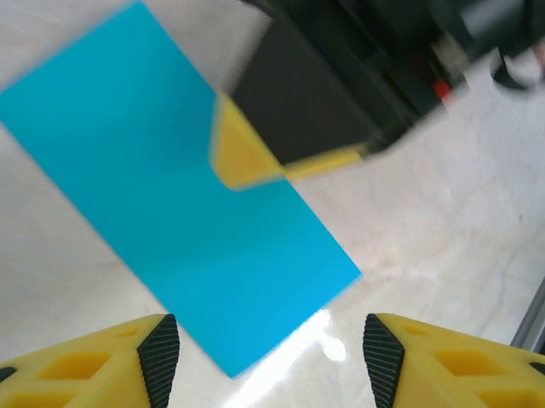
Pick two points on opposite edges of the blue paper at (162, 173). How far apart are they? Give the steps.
True size ≈ 20.3 cm
Edges: (63, 51), (291, 331)
Apparent size = √((291 − 63)² + (331 − 51)²) = 361 px
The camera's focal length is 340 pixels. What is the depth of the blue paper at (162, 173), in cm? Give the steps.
Depth = focal length × true size ÷ apparent size = 340 × 20.3 ÷ 361 = 19.1 cm
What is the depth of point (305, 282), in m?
0.200
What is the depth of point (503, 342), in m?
0.297
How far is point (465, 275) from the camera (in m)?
0.294
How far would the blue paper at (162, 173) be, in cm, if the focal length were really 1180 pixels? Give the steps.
Depth = focal length × true size ÷ apparent size = 1180 × 20.3 ÷ 361 = 66.4 cm
